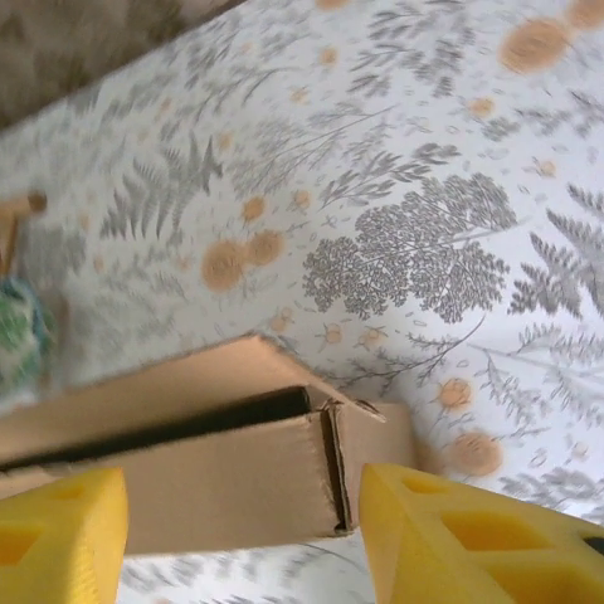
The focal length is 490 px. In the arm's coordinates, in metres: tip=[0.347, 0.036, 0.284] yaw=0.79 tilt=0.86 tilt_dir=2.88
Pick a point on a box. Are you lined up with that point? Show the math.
Box: pixel (240, 452)
Where the gripper would land if it went straight down: (448, 451)
Offset right in the picture ≈ -0.062 m
Offset up in the picture ≈ 0.004 m
Picture right, in the arm's axes = (cos(yaw), sin(yaw)) = (cos(0.79), sin(0.79)) = (0.704, 0.710)
Picture up, in the arm's axes = (-sin(yaw), cos(yaw)) = (-0.710, 0.704)
Move = offset right * picture right + offset up * picture up = -0.062 * (0.704, 0.710) + 0.004 * (-0.710, 0.704) = (-0.046, -0.041) m
Target = tip + move = (0.347, 0.036) + (-0.046, -0.041) = (0.301, -0.005) m
Distance to move = sqrt((-0.046)^2 + (-0.041)^2) = 0.062 m
Lined up (within 0.02 m)? 0.062 >= 0.02, so no
